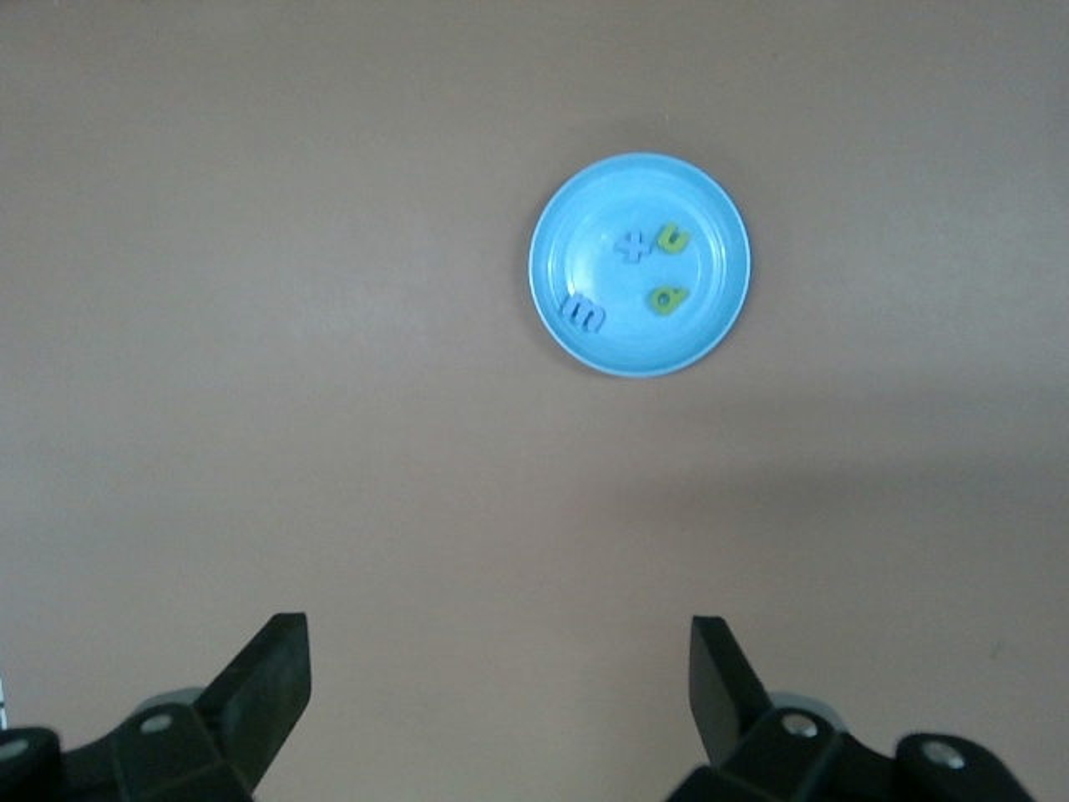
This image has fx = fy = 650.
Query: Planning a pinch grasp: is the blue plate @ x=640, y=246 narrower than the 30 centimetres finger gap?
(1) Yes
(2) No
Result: (1) Yes
